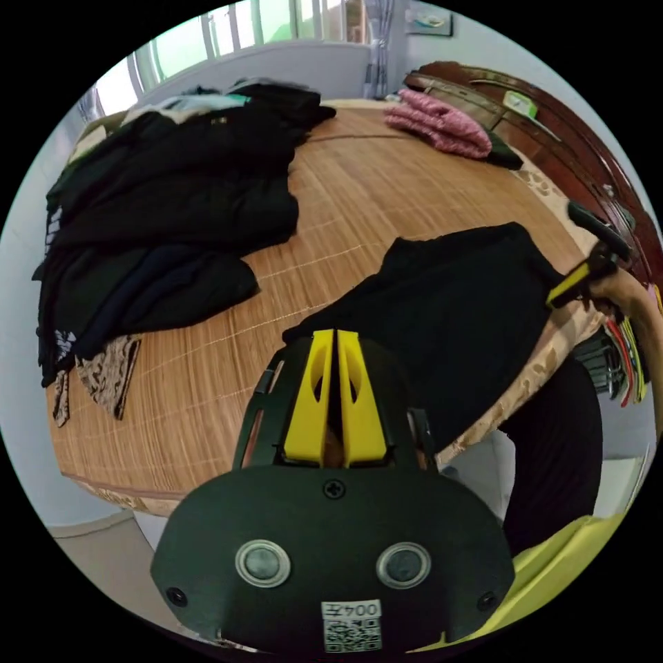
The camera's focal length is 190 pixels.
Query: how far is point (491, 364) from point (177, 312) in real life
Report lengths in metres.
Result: 0.440 metres or so.
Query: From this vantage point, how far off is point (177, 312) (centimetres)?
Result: Maybe 22.7 centimetres.
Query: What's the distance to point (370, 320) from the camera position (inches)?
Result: Close to 9.1 inches.
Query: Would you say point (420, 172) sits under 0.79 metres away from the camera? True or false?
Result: True.
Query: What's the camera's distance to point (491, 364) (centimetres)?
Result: Its depth is about 20.6 centimetres.
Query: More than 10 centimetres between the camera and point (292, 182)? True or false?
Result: True.
